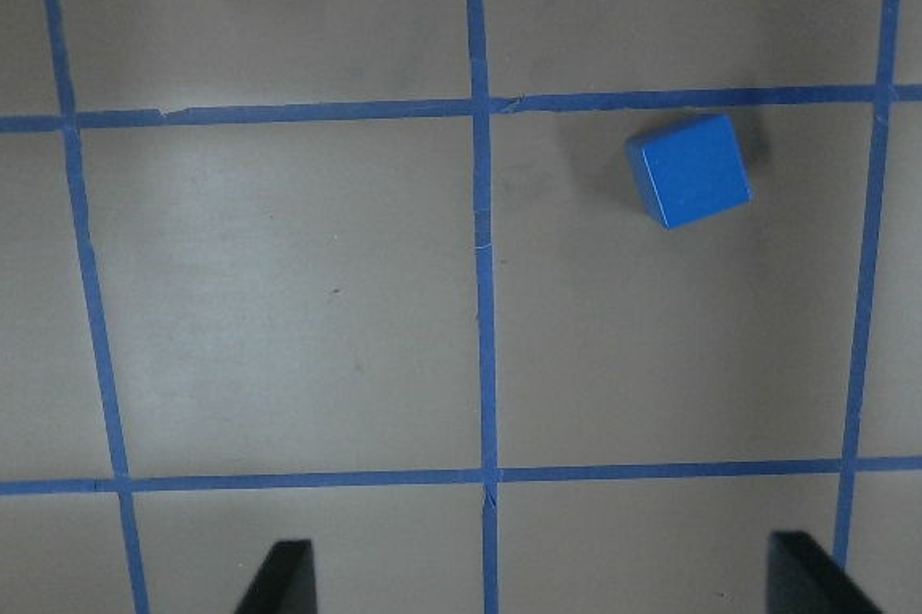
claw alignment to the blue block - 97 millimetres right / 95 millimetres up
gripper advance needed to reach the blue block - 250 millimetres
